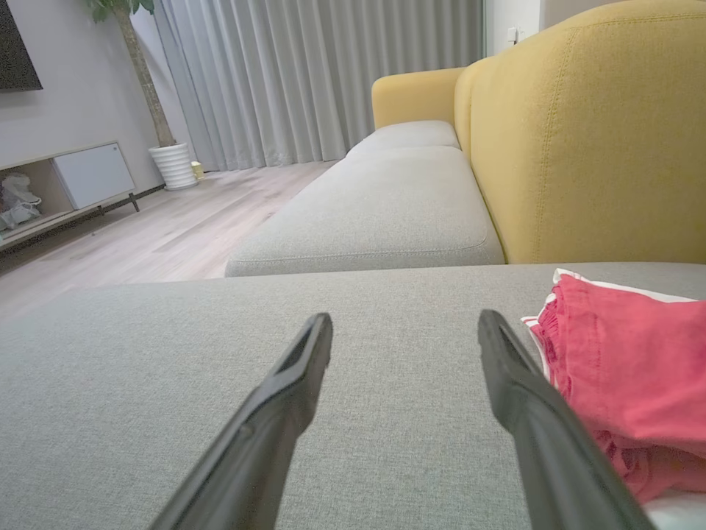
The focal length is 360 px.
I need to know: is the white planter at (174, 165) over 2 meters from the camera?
yes

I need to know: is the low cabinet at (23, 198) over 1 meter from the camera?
yes

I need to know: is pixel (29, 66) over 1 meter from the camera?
yes

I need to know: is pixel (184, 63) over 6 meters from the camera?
no

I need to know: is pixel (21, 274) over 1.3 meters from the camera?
yes

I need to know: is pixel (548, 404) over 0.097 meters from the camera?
no

